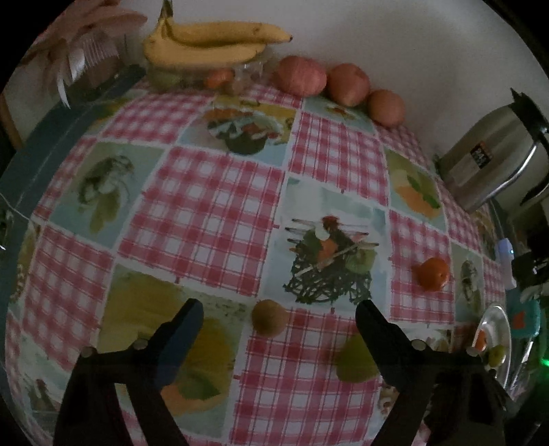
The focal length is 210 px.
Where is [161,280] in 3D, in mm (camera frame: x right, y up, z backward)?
(-88, -30, -141)

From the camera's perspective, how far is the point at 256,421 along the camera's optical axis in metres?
0.11

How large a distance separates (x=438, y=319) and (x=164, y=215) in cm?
30.4

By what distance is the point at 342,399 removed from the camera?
0.13 m

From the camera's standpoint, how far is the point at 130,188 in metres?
0.16

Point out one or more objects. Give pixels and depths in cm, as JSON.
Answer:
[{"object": "green fruit", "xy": [357, 360], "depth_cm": 12.3}, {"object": "small brown kiwi", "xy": [269, 316], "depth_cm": 13.0}, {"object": "orange tangerine", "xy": [431, 273], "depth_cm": 17.1}]

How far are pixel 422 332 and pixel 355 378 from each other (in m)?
0.11

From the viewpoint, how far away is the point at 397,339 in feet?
0.23

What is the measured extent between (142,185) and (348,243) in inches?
7.92

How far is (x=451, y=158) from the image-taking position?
0.27 metres

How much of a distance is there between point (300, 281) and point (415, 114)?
1.343 feet

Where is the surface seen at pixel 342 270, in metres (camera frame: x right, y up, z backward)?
(0.056, -0.025, -0.176)

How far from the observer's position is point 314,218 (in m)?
0.19

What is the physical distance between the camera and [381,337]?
78mm

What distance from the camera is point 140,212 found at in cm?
15.5

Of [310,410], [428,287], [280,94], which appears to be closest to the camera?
[310,410]

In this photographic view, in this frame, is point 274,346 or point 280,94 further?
point 280,94

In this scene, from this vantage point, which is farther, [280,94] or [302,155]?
[280,94]
